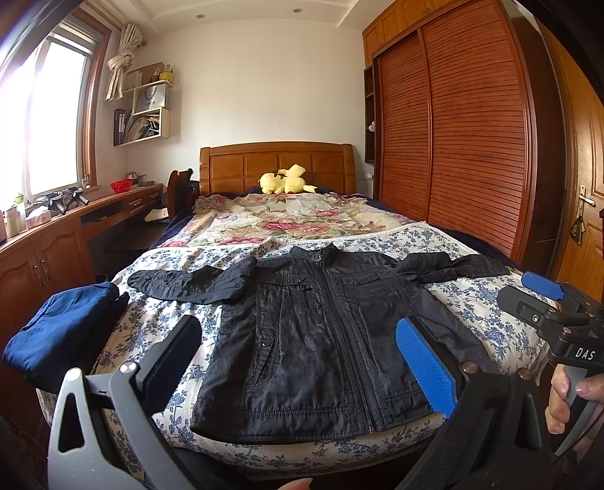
Operator: Distance between the surface at (186, 425) and the black jacket seen at (310, 339) please
In cm, please. Reply in plain English.
Robot: The surface at (186, 425) and the black jacket seen at (310, 339) are 26.8 centimeters apart.
Operator: What is the direct line distance between the surface at (310, 254) and the surface at (410, 196) (cm)? Reply in plain English.
Robot: The distance from the surface at (310, 254) to the surface at (410, 196) is 102.0 centimeters.
Operator: In the actual world, the surface at (225, 137) is how far from the surface at (118, 165) (cm)? Reply in plain English.
Robot: Between the surface at (225, 137) and the surface at (118, 165), the distance is 110.3 centimeters.
Operator: please estimate depth for the surface at (450, 279)
In cm, please. Reply in plain English.
Robot: From where the picture was taken, the surface at (450, 279) is about 61.2 centimeters away.
Operator: Depth reading at the surface at (357, 382) (cm)? Reply in plain English.
Robot: The camera's distance to the surface at (357, 382) comes out to 31.2 centimeters.
Operator: The surface at (310, 254) and the black jacket seen at (310, 339): which of them is farther from the lens? Reply in plain English.
Robot: Between the surface at (310, 254) and the black jacket seen at (310, 339), the object deeper in the scene is the surface at (310, 254).
Operator: in the picture how much farther away the surface at (225, 137) is than the surface at (410, 196)
In cm, please. Reply in plain English.
Robot: The surface at (225, 137) is more remote from the camera than the surface at (410, 196) by 47.3 centimeters.
